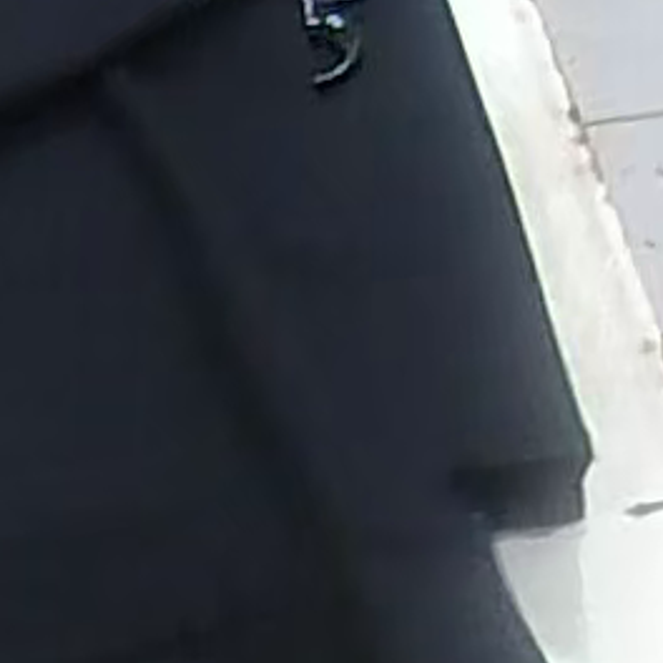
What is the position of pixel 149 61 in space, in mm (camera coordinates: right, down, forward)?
(-81, -120, 662)

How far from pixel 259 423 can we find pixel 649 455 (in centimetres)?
17.9

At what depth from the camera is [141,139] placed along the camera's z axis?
64.6cm

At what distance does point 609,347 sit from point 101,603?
263 mm

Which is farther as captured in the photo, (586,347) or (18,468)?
(586,347)

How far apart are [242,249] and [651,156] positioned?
1246 mm

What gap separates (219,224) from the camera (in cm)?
63.9

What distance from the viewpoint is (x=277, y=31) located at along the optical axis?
2.274ft

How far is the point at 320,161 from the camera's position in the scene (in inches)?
26.40

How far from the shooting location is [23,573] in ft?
1.893

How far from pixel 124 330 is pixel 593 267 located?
23.7 cm

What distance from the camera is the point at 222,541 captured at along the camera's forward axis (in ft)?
1.932

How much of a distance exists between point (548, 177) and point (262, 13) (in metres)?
0.165

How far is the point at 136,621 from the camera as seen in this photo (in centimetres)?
57.6

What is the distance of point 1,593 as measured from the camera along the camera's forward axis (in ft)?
1.883

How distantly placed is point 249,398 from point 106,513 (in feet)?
0.240

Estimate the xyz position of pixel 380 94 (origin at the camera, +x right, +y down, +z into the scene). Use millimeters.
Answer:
(23, -110, 698)

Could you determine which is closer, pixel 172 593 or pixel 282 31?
pixel 172 593

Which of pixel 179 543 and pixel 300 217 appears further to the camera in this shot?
pixel 300 217

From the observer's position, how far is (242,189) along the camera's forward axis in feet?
2.137

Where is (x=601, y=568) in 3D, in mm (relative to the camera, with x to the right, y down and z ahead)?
(114, 100, 659)
